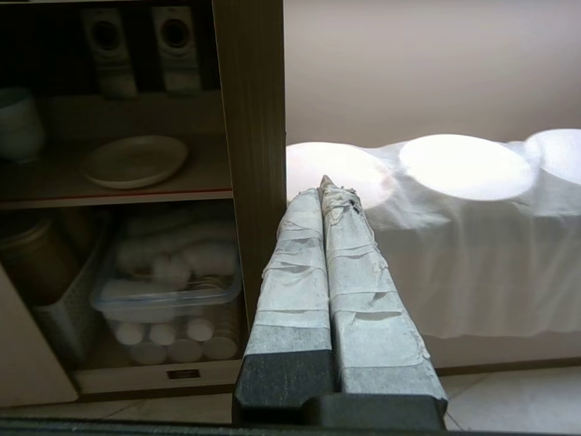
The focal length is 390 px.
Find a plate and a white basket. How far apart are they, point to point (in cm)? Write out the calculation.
Plate: at (138, 161), depth ≈ 78.9 cm
White basket: at (68, 318), depth ≈ 81.9 cm
Gap across the image ≈ 36.6 cm
Depth gap = 81.9 - 78.9 = 3.0 cm
Straight-line distance = √(gap across the image² + depth gap²) = √(36.6² + 3.0²) = 36.7 cm
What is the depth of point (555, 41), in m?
0.830
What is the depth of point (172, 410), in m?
0.884
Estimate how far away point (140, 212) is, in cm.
99.8
